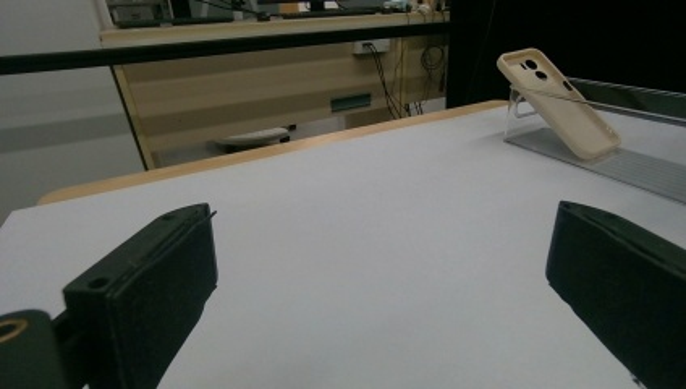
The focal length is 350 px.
Checking the spot at pixel [489, 211] against the spot at pixel [266, 148], the farther from the camera turns out to be the spot at pixel [266, 148].
The estimated depth of the spot at pixel [143, 94] from the camera is 125 centimetres.
The distance between the camera and the spot at pixel [348, 185] comes out to 38 centimetres.
Of the spot at pixel [601, 237] and the spot at pixel [60, 167], the one sitting further away is the spot at pixel [60, 167].
The vector from the spot at pixel [601, 237] to the spot at pixel [143, 94] has a length of 145 centimetres.
The depth of the spot at pixel [594, 221] is 8 centimetres.
